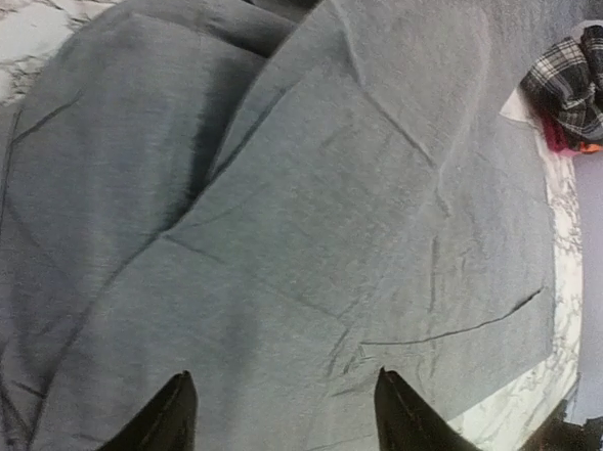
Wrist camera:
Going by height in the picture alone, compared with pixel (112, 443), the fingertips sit higher.
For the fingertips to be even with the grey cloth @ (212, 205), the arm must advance 4 inches.
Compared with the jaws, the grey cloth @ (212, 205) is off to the left.
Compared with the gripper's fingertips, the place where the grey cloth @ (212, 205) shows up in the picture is higher.
